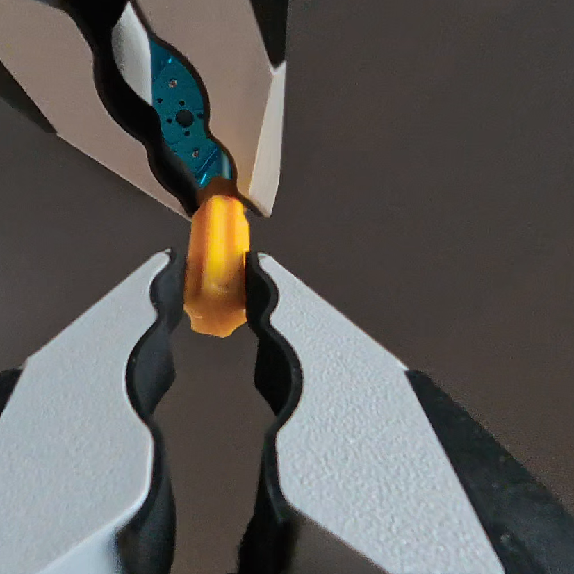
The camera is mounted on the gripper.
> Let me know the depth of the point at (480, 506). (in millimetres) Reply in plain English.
That's 74 mm.
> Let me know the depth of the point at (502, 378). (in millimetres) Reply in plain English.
That's 398 mm.
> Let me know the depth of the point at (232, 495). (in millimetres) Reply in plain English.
That's 442 mm.
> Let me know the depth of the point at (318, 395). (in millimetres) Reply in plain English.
That's 90 mm.
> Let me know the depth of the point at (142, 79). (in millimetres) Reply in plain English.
That's 184 mm.
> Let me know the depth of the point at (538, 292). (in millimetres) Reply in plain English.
That's 354 mm.
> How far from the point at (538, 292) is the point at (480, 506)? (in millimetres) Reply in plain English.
306 mm or so.
